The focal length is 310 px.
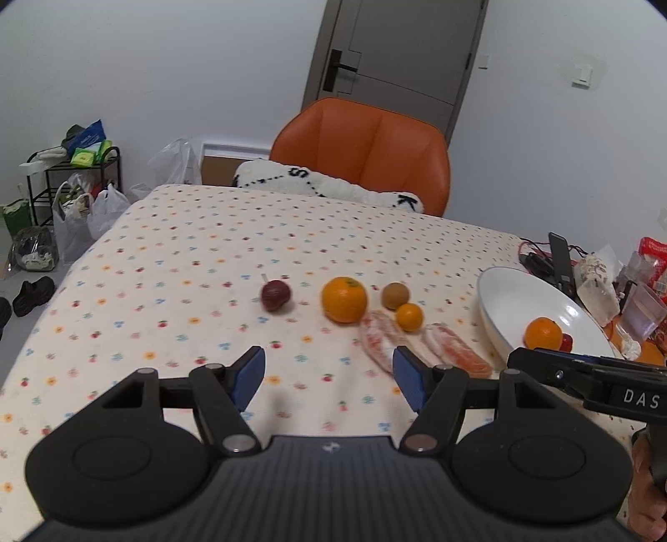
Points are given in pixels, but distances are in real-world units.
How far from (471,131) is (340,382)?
5.551ft

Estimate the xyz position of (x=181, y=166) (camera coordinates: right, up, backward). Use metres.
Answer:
(-0.719, 0.542, -1.299)

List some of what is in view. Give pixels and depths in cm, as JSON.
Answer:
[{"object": "counter", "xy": [188, 267], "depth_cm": 27.5}, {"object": "white cushion", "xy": [334, 188], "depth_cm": 73.3}]

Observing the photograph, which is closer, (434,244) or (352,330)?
(352,330)

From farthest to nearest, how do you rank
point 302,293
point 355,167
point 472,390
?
point 355,167 > point 302,293 > point 472,390

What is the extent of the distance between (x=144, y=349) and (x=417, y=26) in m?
1.849

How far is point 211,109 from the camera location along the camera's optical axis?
136.5 centimetres

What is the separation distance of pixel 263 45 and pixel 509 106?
49.07 inches

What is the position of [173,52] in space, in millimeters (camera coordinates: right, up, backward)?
(-813, 1164, -1123)

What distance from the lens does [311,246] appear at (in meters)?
0.359

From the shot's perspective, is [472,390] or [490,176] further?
[490,176]

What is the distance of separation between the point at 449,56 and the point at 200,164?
151.2cm

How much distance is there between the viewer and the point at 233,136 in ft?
4.842

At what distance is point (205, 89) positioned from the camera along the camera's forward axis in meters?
1.294

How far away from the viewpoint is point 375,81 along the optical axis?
1400mm

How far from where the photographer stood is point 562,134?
864mm

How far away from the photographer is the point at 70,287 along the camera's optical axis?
0.209 meters

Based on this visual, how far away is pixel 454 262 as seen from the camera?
407 millimetres
